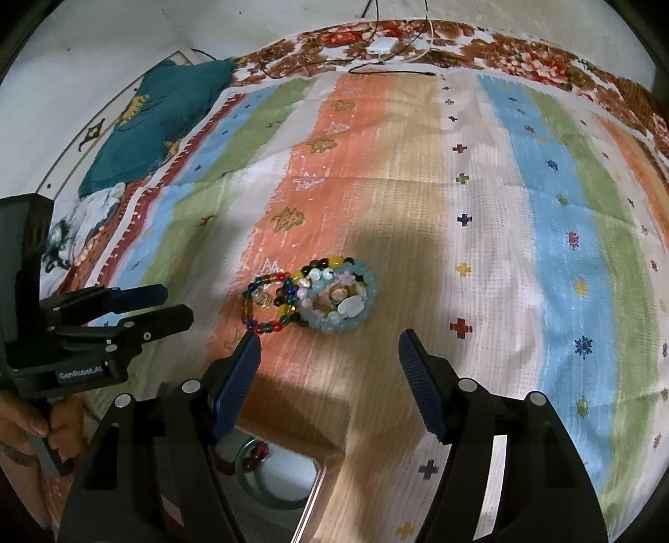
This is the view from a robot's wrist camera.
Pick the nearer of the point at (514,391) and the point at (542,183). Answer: point at (514,391)
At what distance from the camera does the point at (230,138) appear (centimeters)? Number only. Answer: 44.5
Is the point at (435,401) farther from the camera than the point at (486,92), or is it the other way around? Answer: point at (486,92)
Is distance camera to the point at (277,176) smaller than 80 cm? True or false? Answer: true
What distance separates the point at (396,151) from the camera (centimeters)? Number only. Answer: 30.3
